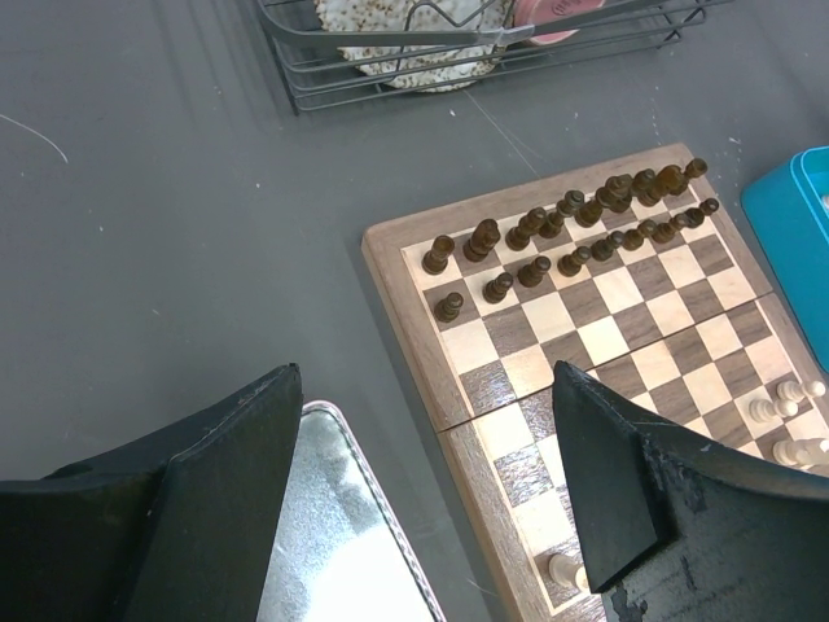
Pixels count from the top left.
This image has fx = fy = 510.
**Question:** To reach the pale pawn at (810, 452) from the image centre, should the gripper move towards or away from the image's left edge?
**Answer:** away from

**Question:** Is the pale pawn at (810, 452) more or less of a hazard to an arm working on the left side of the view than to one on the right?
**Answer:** less

